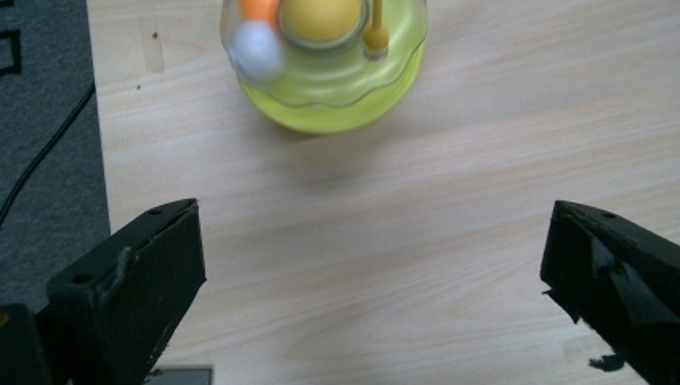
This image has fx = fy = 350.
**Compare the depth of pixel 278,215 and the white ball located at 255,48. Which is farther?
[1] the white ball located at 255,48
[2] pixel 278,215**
2

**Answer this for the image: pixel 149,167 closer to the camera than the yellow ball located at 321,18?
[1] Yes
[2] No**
2

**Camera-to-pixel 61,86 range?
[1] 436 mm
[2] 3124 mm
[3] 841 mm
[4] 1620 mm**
3

